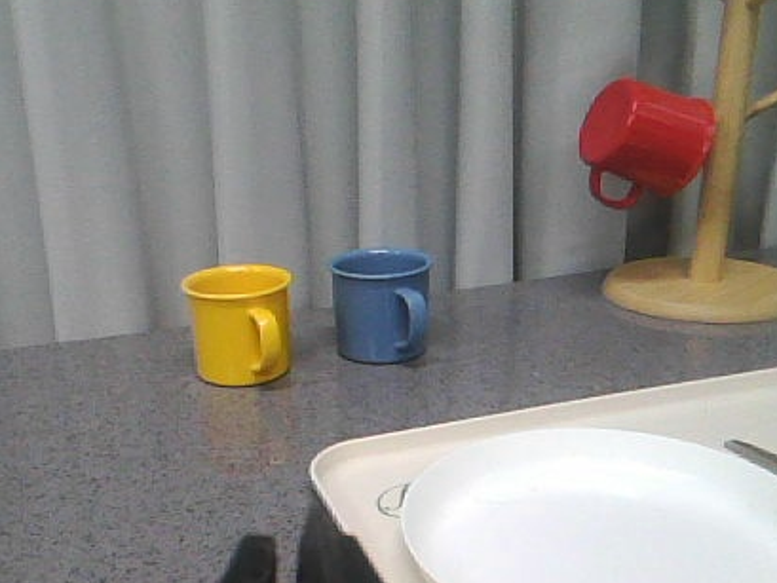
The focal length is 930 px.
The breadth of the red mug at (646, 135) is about 9.1 cm.
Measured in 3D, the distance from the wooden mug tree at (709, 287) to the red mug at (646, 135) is 14.9 cm.
